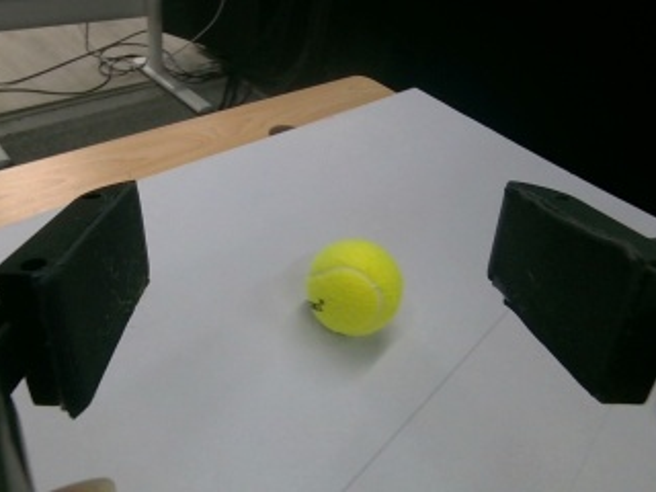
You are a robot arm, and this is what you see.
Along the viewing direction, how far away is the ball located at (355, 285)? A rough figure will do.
~0.28 m
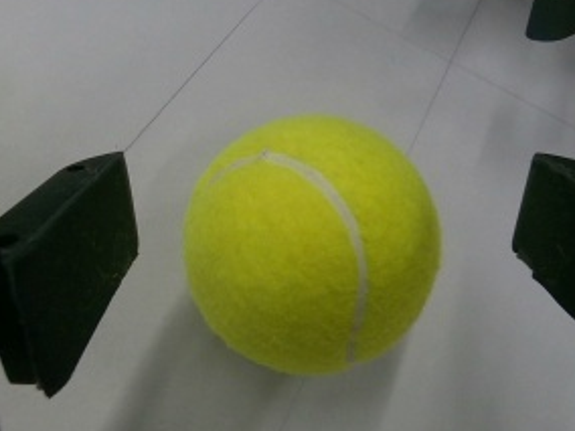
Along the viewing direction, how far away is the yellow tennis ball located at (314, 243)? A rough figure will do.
~0.09 m
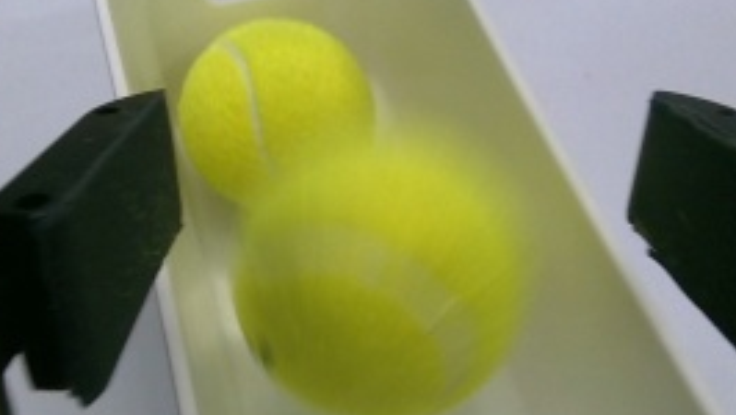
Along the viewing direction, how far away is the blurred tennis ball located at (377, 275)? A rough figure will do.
~0.13 m
